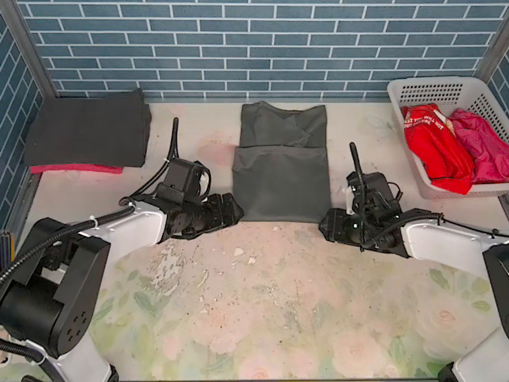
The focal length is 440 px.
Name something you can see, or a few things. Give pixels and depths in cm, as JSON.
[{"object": "white plastic laundry basket", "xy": [403, 93], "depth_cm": 116.4}, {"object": "folded dark grey t shirt", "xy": [116, 122], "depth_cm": 112.8}]
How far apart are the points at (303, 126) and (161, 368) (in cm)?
66.1
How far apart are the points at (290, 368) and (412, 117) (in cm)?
60.4
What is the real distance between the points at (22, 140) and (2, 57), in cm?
20.7
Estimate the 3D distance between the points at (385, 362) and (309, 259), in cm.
23.7
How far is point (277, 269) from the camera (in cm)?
92.6
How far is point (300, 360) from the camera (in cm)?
81.2
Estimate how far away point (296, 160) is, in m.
1.092
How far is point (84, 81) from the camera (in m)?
1.224
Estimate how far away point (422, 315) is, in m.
0.864
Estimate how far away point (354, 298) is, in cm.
88.6
